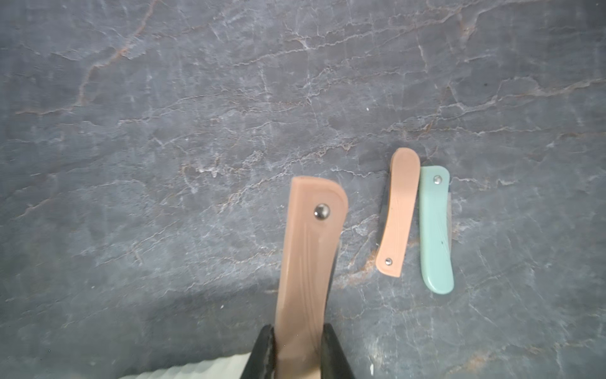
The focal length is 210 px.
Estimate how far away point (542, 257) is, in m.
0.173
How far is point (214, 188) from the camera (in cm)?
20.3
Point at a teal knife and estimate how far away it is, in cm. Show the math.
Position in the image: (434, 196)
Edges: (420, 230), (451, 229)
Apparent size = sqrt((451 - 420)**2 + (230 - 229)**2) = 31 px
True size ~ 2.7 cm
Distance = focal length * true size / apparent size = 210 * 2.7 / 31 = 18.3 cm
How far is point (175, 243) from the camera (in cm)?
20.7
